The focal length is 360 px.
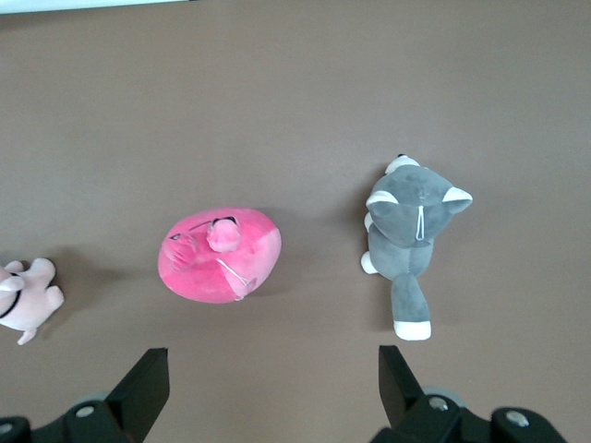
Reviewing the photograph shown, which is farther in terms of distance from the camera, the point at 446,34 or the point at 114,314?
the point at 114,314

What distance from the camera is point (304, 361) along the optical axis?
645mm

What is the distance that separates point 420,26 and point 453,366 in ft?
1.965

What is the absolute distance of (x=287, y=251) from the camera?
2.081 ft

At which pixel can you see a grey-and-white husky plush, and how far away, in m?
(406, 235), 0.498 m

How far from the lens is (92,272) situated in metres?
0.645

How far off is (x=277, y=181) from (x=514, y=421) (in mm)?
555

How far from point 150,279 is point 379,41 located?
1.900 ft

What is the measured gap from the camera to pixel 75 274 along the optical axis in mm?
646

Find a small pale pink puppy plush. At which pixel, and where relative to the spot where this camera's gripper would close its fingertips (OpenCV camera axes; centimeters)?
(23,305), offset (-43.5, 7.4, 41.1)

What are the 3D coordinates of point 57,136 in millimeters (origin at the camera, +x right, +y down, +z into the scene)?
(-429, -155, 632)

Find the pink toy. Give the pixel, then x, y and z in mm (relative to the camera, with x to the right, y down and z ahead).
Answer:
[222,254], at (-94, 39, 443)

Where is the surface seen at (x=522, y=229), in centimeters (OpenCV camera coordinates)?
(39.2, 1.1, 61.9)

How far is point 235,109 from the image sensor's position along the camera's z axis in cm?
62.1

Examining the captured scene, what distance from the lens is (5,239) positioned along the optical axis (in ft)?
2.118

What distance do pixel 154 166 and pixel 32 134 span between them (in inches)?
9.01

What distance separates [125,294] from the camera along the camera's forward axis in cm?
64.6

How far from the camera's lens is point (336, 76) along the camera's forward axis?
2.010 feet
